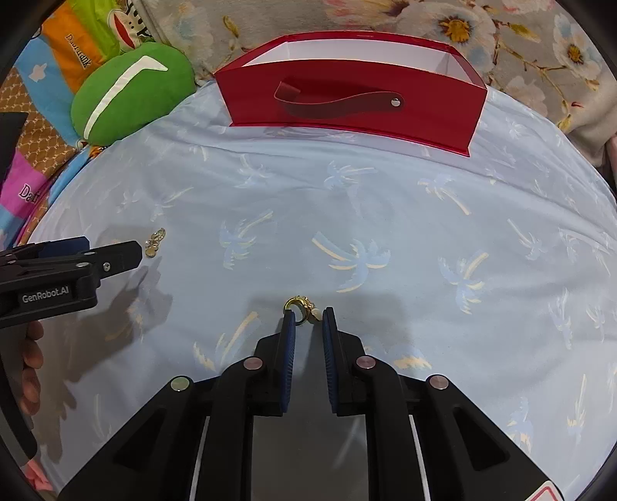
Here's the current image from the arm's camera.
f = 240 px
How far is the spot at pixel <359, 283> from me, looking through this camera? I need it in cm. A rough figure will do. 14
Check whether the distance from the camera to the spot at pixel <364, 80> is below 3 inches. No.
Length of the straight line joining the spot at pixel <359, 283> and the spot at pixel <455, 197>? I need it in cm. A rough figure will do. 13
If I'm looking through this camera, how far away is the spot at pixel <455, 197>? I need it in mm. 177
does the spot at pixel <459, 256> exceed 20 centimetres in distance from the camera No.
